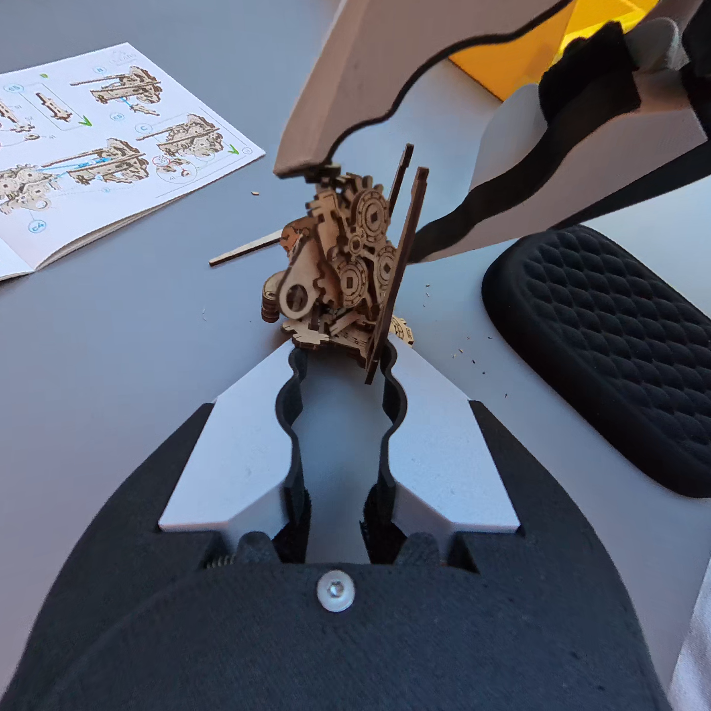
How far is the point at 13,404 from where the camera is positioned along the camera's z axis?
13.0 cm

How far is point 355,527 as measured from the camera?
0.140 meters

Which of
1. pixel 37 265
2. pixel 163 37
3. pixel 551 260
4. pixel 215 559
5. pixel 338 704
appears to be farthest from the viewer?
pixel 163 37

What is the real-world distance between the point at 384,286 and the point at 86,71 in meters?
0.265

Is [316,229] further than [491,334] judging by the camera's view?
No

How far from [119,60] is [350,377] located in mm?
283

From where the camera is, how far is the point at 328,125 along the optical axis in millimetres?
93

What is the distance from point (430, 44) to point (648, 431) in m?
0.202

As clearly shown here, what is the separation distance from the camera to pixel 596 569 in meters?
0.056

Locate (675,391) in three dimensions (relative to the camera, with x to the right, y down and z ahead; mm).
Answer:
(183, 21, 190)

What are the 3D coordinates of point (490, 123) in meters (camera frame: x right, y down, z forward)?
(0.056, -0.096, 0.140)

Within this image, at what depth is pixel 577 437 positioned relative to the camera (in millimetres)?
185

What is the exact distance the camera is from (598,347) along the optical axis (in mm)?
192

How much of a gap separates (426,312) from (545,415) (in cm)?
9.0

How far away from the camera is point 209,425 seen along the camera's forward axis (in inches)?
3.33

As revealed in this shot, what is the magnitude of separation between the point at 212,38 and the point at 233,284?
0.240 m

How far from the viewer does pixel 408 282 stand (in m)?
0.206

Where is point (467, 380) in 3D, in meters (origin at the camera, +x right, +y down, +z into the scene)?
(0.064, 0.015, 0.185)

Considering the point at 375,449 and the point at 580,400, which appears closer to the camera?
the point at 375,449

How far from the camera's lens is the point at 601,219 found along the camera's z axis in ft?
0.916

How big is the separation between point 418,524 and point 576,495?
0.489ft

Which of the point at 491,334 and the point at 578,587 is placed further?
the point at 491,334

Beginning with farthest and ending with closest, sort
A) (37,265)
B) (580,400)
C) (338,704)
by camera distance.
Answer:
(580,400) → (37,265) → (338,704)
